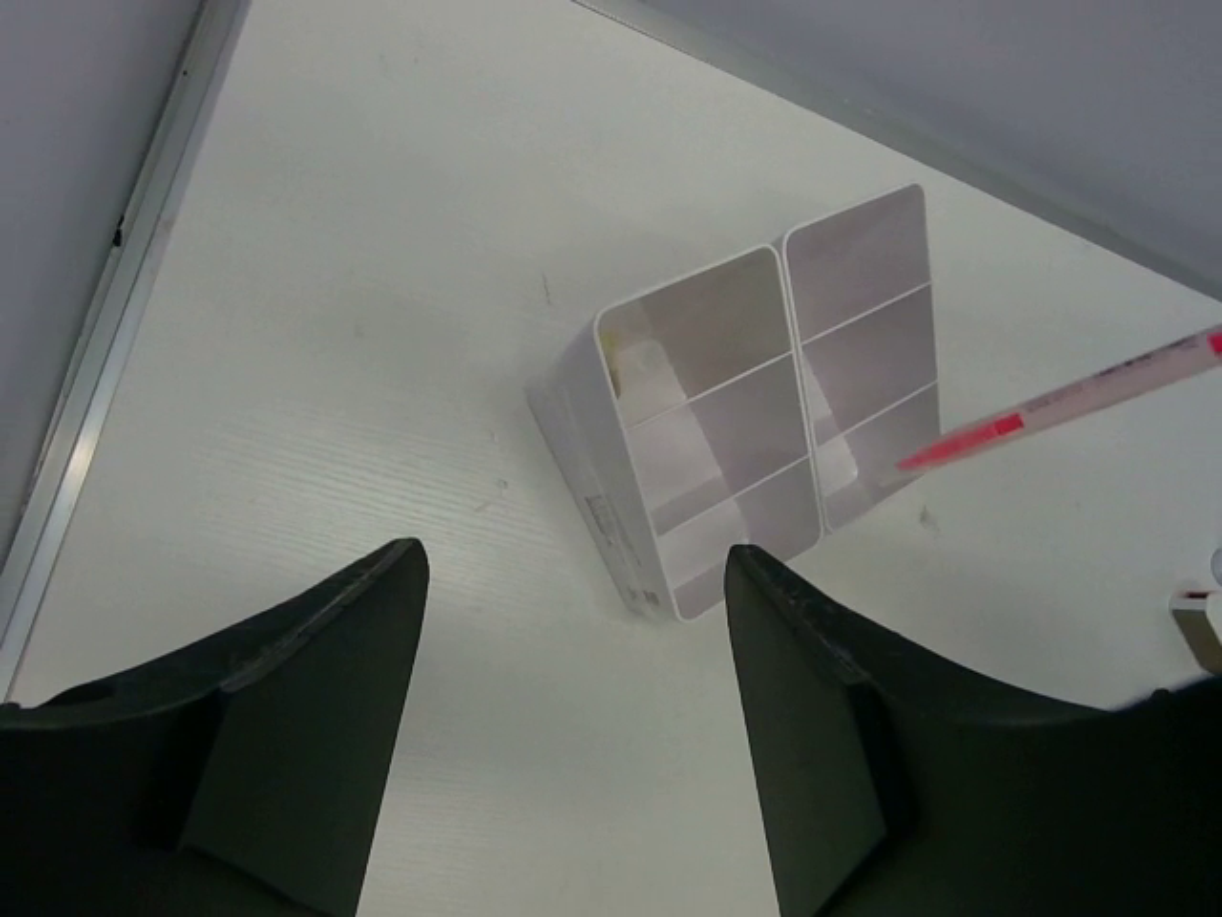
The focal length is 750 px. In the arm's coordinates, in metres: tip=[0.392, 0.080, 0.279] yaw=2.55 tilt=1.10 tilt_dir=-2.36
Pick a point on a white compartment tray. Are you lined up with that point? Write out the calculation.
White compartment tray: at (596, 488)
Where the gripper would land if it went straight down: (420, 586)
Gap right in the image ~ 0.079 m
Gap up in the image ~ 0.049 m
Image right, in the arm's axes = (cos(yaw), sin(yaw)) = (cos(2.55), sin(2.55)) = (-0.830, 0.558)
Image up, in the arm's axes = (-sin(yaw), cos(yaw)) = (-0.558, -0.830)
Move = gap right * image right + gap up * image up = 0.079 * (-0.830, 0.558) + 0.049 * (-0.558, -0.830) = (-0.093, 0.003) m
Target = tip + move = (0.392, 0.080) + (-0.093, 0.003) = (0.299, 0.083) m
Length of the move = sqrt((-0.093)**2 + 0.003**2) = 0.093 m
Lined up (within 0.02 m)? 0.093 >= 0.02, so no
